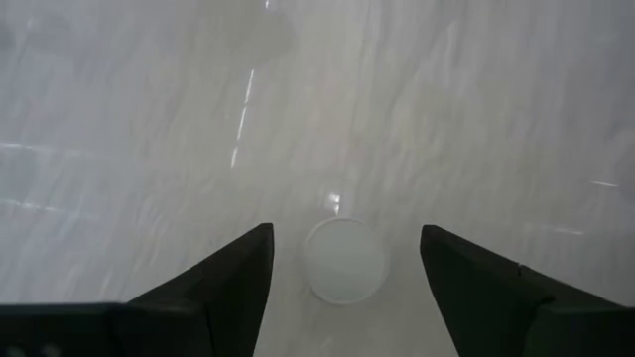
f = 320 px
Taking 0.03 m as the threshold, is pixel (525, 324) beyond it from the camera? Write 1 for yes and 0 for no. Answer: 1
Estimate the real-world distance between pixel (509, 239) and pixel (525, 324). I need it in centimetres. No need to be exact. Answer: 12 cm
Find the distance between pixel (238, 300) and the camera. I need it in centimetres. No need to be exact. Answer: 7 cm
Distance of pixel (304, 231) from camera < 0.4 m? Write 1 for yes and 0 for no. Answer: 1
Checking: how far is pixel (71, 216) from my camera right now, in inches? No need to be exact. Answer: 6 in
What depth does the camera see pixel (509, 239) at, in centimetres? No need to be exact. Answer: 16 cm
